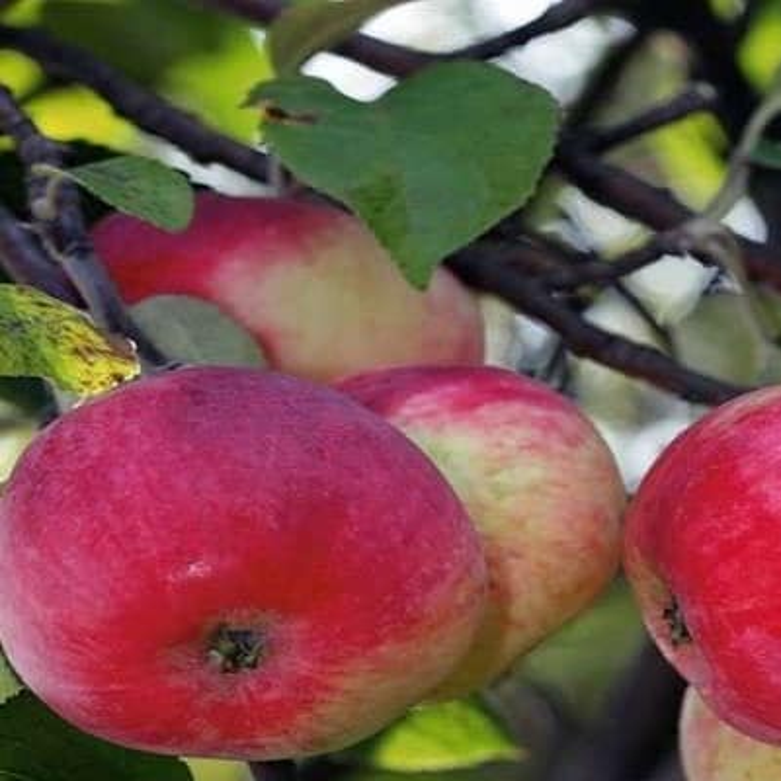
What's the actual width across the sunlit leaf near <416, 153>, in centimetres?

4.4 centimetres

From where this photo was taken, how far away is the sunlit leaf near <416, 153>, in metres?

0.600 metres

